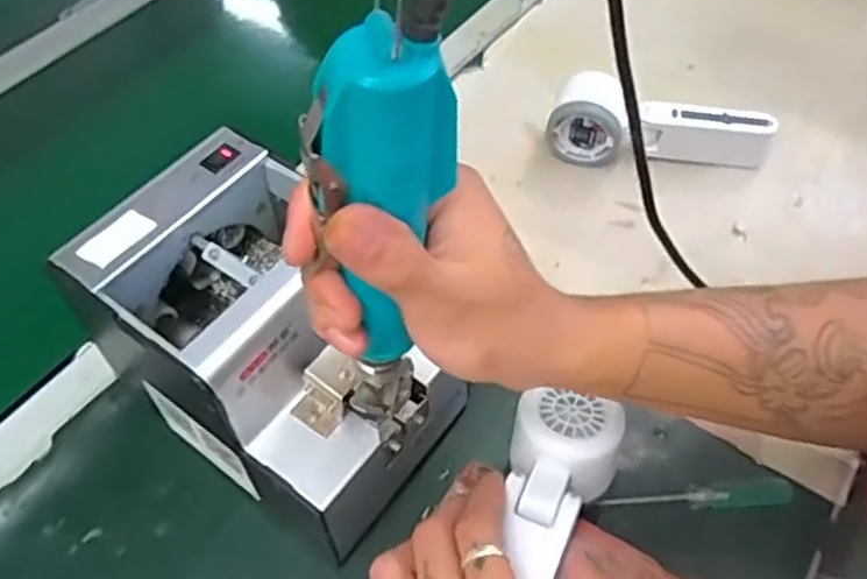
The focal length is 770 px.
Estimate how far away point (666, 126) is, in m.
0.58
